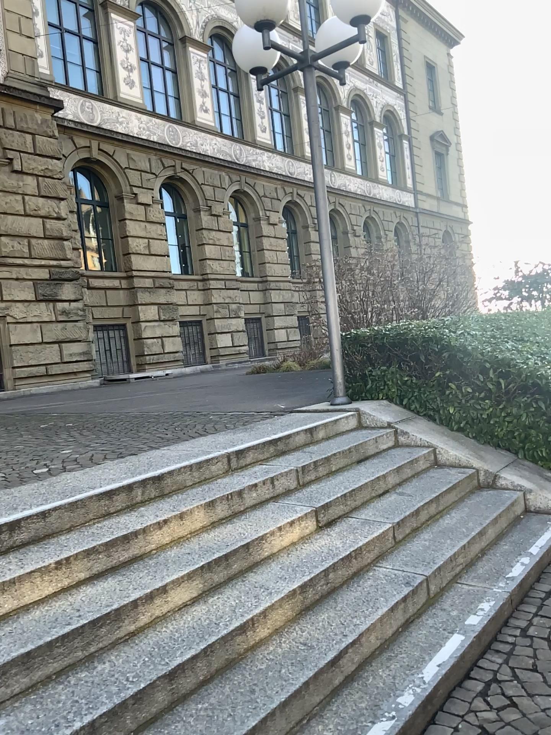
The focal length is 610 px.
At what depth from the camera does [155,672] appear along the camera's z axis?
222cm

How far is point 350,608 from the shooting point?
2.88 m

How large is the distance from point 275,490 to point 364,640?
133cm

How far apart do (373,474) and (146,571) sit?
2007mm

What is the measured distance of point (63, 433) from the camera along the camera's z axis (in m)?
4.99

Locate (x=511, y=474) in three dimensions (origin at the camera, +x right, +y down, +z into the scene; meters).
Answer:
(1.84, 0.89, 4.74)

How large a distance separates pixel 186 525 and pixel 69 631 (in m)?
0.98

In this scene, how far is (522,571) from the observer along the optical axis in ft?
11.3

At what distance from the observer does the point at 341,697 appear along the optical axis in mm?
2436

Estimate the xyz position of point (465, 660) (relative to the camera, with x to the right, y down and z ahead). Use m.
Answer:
(0.85, 1.34, 2.71)

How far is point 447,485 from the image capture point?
14.3ft

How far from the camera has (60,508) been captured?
10.1 ft

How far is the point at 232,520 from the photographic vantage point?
343cm

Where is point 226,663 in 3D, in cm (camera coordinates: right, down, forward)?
(-19, 122, 244)

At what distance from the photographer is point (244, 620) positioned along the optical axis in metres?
2.58

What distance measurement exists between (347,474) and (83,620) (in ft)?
7.50

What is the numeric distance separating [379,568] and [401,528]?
484 millimetres
